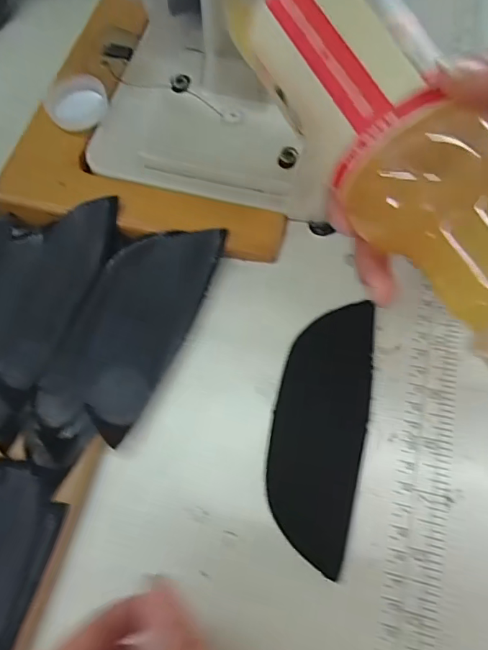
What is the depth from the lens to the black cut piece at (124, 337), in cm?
27.8
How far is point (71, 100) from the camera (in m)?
0.329
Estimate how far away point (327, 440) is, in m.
0.248
